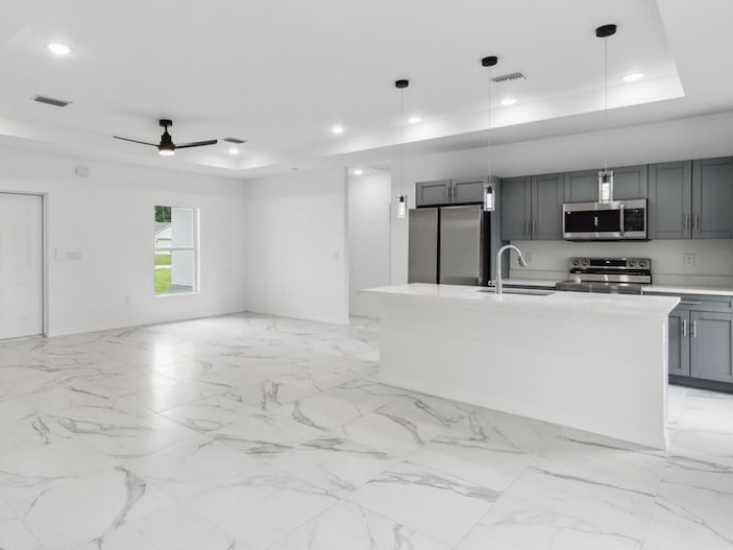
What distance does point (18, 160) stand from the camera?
6.11m

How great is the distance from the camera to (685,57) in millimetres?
3525

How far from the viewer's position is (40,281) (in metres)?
6.53

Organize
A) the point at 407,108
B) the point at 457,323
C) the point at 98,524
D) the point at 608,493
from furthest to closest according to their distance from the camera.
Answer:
the point at 407,108 > the point at 457,323 > the point at 608,493 > the point at 98,524

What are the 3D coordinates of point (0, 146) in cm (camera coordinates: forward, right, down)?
(582, -448, -157)

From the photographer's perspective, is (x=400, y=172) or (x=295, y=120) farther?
(x=400, y=172)

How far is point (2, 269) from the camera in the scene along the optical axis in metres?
6.14

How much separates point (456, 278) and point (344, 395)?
7.50 ft

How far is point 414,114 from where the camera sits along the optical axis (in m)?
5.60

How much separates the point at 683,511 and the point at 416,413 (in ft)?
5.59

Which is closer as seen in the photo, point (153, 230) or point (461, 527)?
point (461, 527)

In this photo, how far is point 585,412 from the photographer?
373cm

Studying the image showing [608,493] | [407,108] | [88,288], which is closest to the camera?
[608,493]

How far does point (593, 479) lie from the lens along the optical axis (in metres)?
2.96

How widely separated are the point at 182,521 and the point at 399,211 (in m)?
3.00

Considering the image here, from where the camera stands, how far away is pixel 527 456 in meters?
3.23

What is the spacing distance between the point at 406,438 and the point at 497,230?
130 inches

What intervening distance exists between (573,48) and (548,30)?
1.46ft

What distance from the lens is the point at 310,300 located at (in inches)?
334

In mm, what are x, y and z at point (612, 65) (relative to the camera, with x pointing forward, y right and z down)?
(4218, 1916, -1657)

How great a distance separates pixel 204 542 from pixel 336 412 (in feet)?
5.86

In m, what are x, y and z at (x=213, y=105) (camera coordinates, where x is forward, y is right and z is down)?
(5.01, -1.55, -1.71)

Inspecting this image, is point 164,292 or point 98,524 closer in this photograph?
point 98,524
